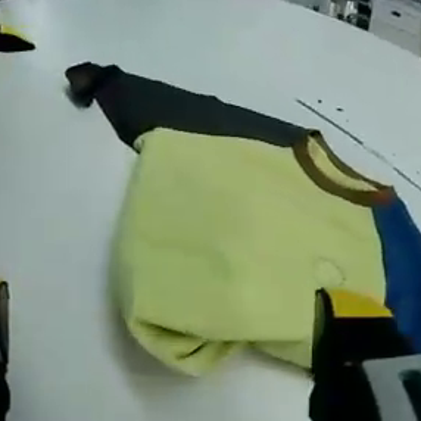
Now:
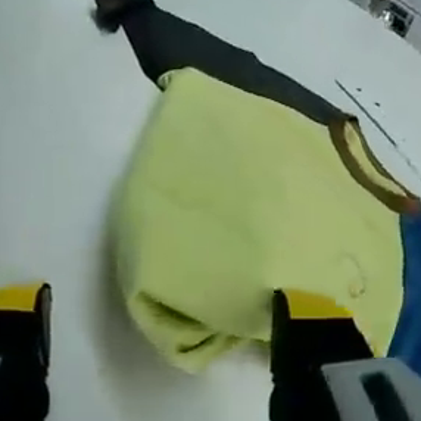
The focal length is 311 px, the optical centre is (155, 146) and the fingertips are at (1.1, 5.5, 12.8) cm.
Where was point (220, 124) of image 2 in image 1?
[191, 172]
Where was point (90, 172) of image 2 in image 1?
[89, 236]
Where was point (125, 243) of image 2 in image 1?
[123, 285]
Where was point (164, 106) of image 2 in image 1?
[141, 168]
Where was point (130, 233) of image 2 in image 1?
[124, 277]
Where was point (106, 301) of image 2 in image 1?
[117, 330]
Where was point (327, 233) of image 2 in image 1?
[300, 242]
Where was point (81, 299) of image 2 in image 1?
[98, 332]
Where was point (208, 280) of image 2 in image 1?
[194, 302]
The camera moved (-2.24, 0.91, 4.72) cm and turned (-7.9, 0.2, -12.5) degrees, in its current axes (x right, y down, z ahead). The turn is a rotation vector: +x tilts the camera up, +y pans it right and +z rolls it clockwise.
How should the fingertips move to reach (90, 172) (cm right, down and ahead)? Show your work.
In image 1: (89, 236)
Lens distortion: too large to triangulate
Depth ~ 20.9 cm
Right of the camera = (x - centre x) * depth / focal length = (90 - 155) * 20.9 / 311 = -4.4 cm
Down from the camera = (y - centre y) * depth / focal length = (172 - 146) * 20.9 / 311 = 1.7 cm
From the fingertips = (right, down, depth) - fingertips = (-4.4, 1.7, 20.9) - (1.1, 5.5, 12.8) = (-5.5, -3.8, 8.1) cm
Between the fingers? no
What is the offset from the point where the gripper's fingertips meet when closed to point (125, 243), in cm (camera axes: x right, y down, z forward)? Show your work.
In image 1: (123, 285)
Lens distortion: too large to triangulate
Depth ~ 14.0 cm
Right of the camera ~ -1.4 cm
Down from the camera ~ 4.6 cm
From the fingertips = (right, down, depth) - fingertips = (-1.4, 4.6, 14.0) - (1.1, 5.5, 12.8) = (-2.5, -0.9, 1.2) cm
Between the fingers? maybe
